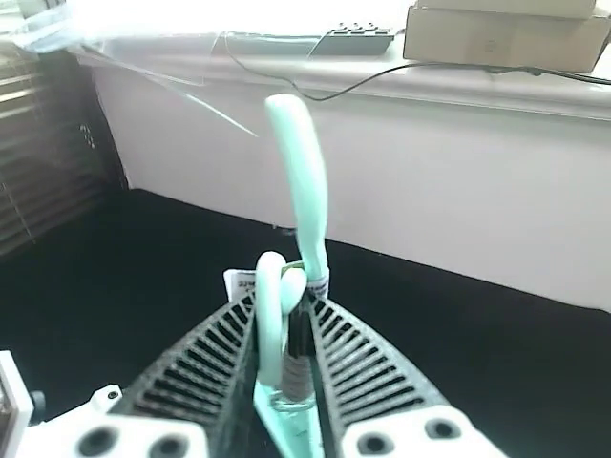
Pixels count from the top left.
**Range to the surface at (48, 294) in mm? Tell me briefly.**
Maybe 673mm.

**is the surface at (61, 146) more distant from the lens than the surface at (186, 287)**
yes

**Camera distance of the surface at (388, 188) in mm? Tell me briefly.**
561mm or so.

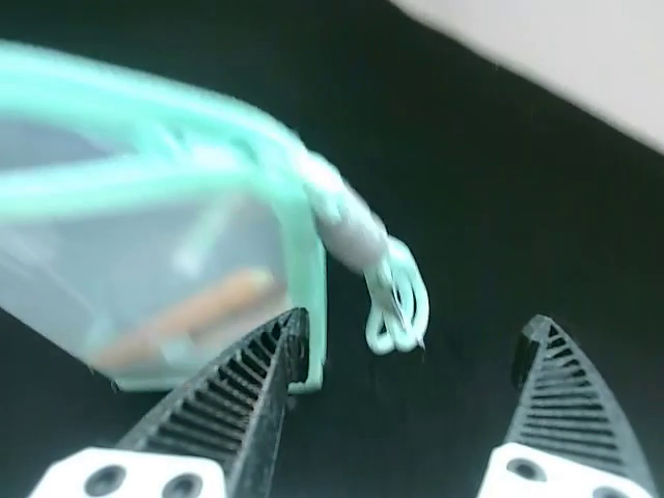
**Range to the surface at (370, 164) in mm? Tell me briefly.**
Maybe 407mm.

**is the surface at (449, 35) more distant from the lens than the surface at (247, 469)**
yes

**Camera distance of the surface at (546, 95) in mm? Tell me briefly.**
425mm or so.

